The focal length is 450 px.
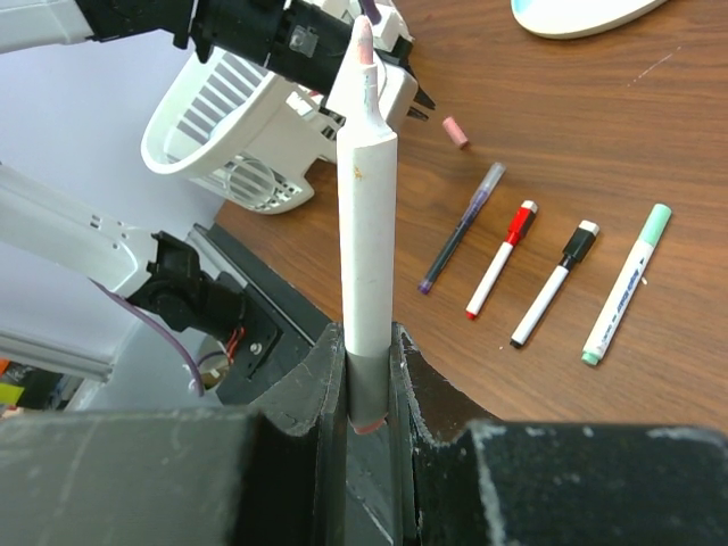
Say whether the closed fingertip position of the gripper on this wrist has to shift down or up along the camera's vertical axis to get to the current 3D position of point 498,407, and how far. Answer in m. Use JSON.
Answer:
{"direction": "down", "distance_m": 0.078}

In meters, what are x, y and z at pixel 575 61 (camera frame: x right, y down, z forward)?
(0.192, -0.208, 0.421)

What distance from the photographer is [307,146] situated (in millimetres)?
535

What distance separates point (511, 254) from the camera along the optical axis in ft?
1.252

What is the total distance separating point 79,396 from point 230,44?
0.778 metres

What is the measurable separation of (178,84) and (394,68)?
0.544 meters

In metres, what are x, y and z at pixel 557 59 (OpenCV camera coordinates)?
(0.182, -0.217, 0.436)

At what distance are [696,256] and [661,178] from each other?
69 mm

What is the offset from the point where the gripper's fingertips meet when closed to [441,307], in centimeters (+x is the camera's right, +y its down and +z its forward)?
(6.3, 0.7, 25.6)

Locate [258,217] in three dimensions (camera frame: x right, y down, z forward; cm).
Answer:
(-17.5, -9.5, 68.4)

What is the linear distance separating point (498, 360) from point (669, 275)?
13.1cm

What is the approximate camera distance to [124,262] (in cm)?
44.8

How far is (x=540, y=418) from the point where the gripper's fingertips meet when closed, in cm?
21.8

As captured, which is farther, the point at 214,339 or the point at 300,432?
the point at 214,339

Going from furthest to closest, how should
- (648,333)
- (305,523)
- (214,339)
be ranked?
(214,339) → (648,333) → (305,523)

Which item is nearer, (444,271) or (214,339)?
(444,271)

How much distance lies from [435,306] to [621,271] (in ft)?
0.510

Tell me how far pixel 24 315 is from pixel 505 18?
81.2 cm

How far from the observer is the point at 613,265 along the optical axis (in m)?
0.324

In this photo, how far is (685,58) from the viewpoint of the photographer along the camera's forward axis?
0.353m

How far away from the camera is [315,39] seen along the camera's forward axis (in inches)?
12.83

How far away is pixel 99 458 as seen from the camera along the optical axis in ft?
0.104

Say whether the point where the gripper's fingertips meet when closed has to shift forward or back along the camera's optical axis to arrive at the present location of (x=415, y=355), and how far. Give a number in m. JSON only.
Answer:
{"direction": "back", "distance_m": 0.036}

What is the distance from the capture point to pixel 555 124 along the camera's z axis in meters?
0.407

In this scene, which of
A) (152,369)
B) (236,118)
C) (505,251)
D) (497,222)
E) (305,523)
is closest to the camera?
(305,523)

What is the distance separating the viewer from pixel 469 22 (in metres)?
0.552

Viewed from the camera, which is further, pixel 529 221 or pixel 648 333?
pixel 529 221
